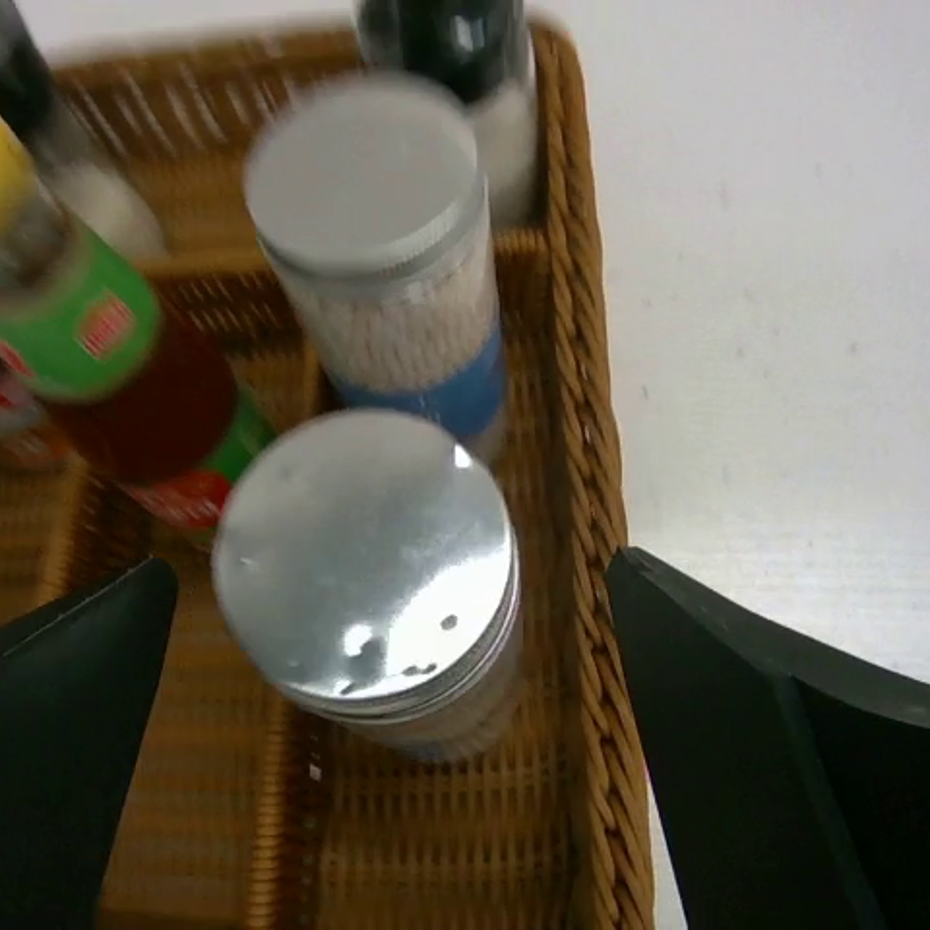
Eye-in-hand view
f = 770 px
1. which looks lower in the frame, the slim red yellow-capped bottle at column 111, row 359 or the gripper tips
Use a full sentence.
The gripper tips are lower in the frame.
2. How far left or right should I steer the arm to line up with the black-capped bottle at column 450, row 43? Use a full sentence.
To be in line with the black-capped bottle at column 450, row 43, the fingertips should slide 1.8 cm to the right.
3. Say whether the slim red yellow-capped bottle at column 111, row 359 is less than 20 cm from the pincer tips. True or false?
true
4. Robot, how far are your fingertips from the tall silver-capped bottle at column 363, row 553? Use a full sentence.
The Euclidean distance from the gripper fingertips to the tall silver-capped bottle at column 363, row 553 is 1.0 cm.
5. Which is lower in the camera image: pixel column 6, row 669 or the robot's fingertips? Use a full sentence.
In the camera image, pixel column 6, row 669 appears lower than the robot's fingertips.
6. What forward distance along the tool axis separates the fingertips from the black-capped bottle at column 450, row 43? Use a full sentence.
Depth-wise, along the approach, the black-capped bottle at column 450, row 43 lies in front of the fingers by 18.4 cm.
